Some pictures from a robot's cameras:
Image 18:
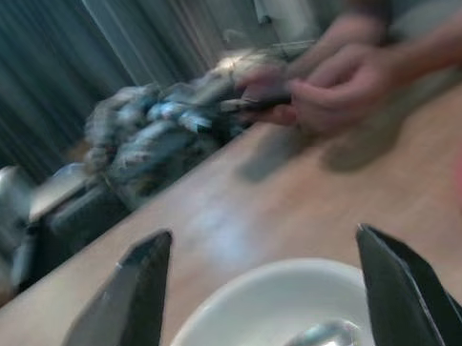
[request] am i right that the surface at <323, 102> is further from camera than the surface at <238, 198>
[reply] no
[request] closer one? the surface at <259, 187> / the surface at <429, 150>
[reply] the surface at <429, 150>
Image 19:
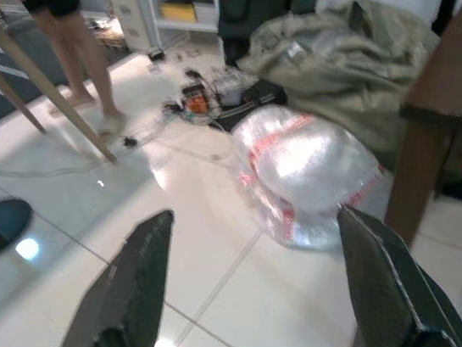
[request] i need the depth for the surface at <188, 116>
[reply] 1693 mm
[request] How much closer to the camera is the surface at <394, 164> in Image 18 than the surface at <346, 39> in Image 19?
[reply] 709 mm
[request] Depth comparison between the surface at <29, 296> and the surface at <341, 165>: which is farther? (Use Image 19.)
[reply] the surface at <29, 296>
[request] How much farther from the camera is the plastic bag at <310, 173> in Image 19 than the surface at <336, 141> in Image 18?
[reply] 445 mm
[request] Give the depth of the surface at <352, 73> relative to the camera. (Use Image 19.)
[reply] 956 mm
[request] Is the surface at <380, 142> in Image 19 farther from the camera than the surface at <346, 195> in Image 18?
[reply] yes
